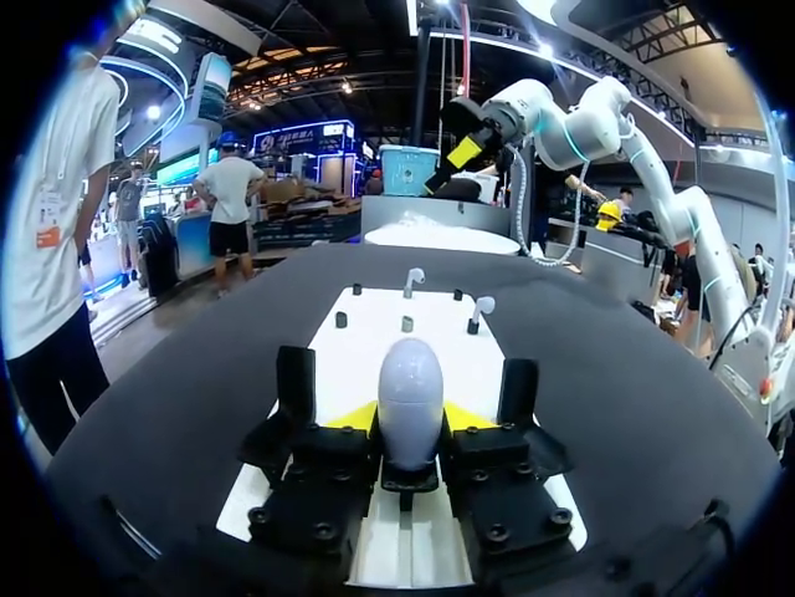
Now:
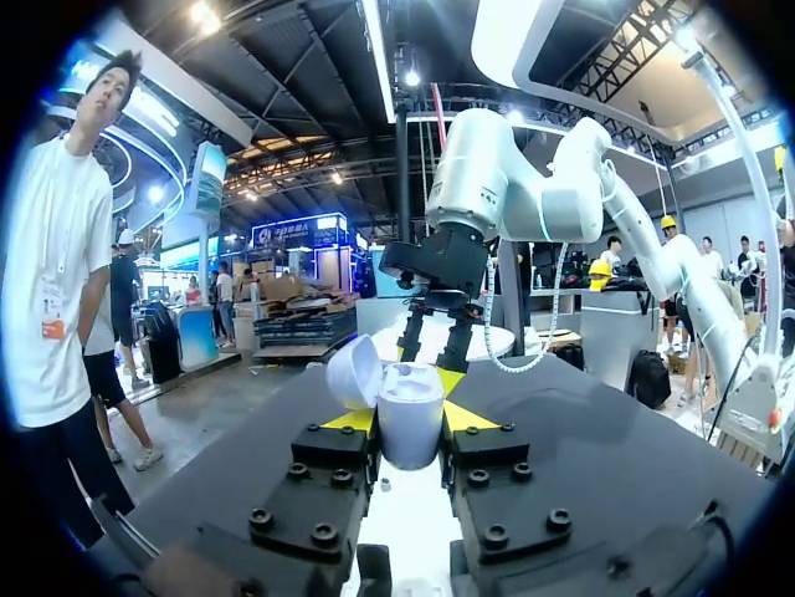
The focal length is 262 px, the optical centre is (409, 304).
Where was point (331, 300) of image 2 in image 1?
[332, 202]
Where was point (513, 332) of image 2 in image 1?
[519, 243]
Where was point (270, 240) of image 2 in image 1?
[272, 147]
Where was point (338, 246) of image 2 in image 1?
[343, 153]
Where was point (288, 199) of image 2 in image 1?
[294, 107]
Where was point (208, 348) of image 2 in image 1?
[204, 256]
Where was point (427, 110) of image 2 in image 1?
[454, 27]
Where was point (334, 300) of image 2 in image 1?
[336, 203]
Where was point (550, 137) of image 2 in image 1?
[579, 79]
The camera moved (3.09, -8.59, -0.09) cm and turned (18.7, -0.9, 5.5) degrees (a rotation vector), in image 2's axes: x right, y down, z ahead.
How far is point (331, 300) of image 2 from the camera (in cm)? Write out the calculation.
Same point in image 1: (332, 202)
Lens distortion: too large to triangulate
Depth: about 314.3 cm
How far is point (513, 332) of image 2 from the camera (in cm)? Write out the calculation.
Same point in image 1: (519, 243)
Lens distortion: too large to triangulate
Depth: about 110.9 cm
